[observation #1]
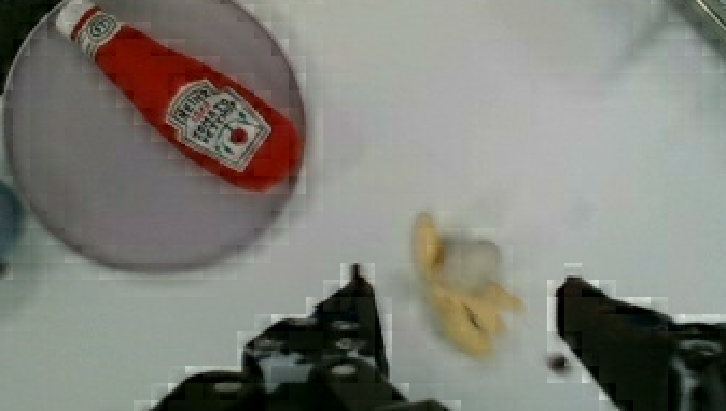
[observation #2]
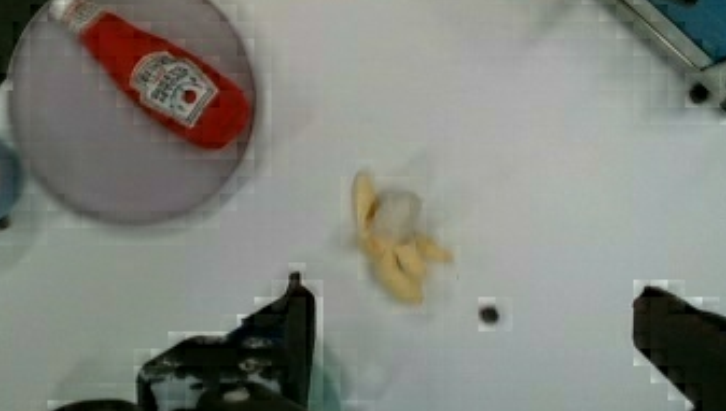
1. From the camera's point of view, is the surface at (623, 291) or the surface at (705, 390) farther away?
The surface at (623, 291).
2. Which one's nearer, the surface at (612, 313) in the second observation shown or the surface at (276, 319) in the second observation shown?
The surface at (276, 319) in the second observation shown.
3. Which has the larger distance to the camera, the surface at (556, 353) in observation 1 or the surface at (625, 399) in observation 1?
The surface at (556, 353) in observation 1.
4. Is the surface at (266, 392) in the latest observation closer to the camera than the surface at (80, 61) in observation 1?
Yes.
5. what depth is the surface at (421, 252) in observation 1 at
0.589 metres.
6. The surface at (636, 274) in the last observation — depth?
0.602 metres.
